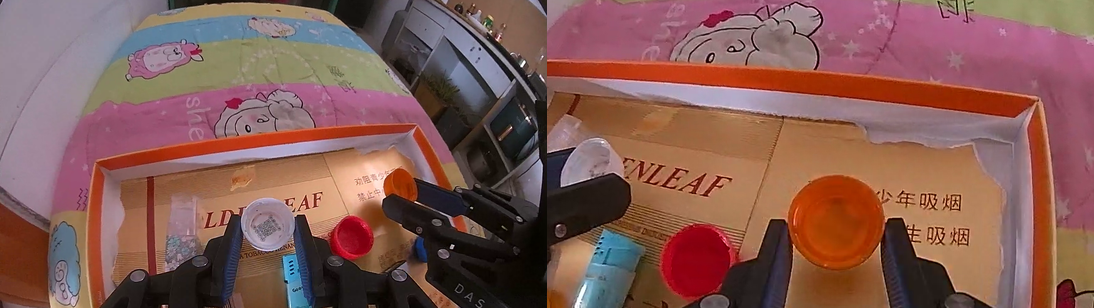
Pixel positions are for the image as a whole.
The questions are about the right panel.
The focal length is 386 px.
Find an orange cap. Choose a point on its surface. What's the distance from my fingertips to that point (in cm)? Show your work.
Where the fingertips would meet: at (841, 236), depth ≈ 12.9 cm
Orange cap: at (836, 221), depth ≈ 12.2 cm
Ahead = object depth - fingertip depth = 12.2 - 12.9 = -0.7 cm
Right of the fingertips ≈ -0.2 cm
Down from the fingertips ≈ -0.7 cm
Straight-line distance = √(ahead² + right² + down²) = √((-0.7)² + (-0.2)² + (-0.7)²) = 1.0 cm
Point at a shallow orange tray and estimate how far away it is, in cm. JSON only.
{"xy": [780, 83], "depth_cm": 16.7}
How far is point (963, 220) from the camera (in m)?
0.147
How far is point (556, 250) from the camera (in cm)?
14.9
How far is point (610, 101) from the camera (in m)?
0.205
